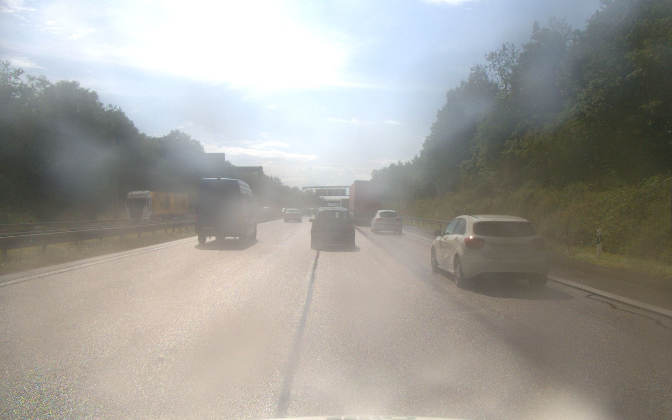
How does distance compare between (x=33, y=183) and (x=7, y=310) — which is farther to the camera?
(x=33, y=183)

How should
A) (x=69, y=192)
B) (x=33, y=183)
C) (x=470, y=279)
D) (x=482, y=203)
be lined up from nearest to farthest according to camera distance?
(x=470, y=279) < (x=482, y=203) < (x=33, y=183) < (x=69, y=192)

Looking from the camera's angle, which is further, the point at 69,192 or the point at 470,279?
the point at 69,192

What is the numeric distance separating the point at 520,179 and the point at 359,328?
140 ft

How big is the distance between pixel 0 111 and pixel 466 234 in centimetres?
6407

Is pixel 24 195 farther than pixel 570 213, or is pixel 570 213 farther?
pixel 24 195

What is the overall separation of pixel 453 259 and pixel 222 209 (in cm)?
1242

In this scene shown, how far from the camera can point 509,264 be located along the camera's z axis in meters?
10.4

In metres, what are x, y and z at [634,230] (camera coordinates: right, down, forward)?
(11.37, 0.86, 21.95)

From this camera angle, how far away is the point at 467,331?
7.23 meters

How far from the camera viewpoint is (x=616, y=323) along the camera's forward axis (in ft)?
25.7

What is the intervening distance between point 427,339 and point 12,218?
198ft

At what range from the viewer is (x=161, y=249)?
2113 centimetres

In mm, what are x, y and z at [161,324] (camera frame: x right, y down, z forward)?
(-2389, 1490, 7487)

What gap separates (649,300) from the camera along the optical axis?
32.7 ft

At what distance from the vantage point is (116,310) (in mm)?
8462

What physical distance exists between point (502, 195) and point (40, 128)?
49530 millimetres

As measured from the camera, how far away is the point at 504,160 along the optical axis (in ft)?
172

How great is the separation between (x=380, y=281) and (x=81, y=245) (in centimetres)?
1116

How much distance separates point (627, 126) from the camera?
32095mm

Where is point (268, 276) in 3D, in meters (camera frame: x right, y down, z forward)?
(-1.67, 1.53, 13.00)

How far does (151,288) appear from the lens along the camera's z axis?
420 inches

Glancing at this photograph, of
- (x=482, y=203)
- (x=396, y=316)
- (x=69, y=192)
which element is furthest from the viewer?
(x=69, y=192)
